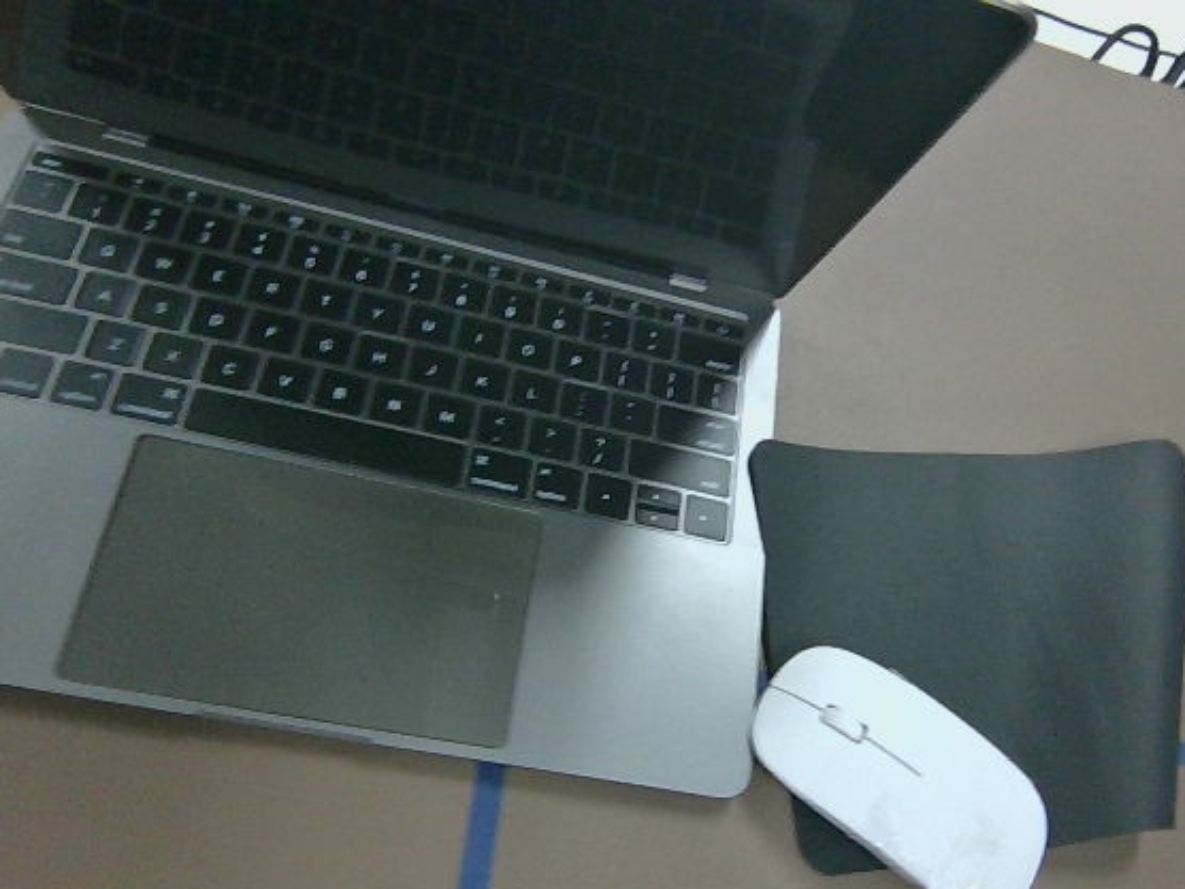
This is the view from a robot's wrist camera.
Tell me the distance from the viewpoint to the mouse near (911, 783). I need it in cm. 34.8 centimetres.
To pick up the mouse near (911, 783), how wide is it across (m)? 0.059 metres.
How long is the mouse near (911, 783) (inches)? 4.5 inches.
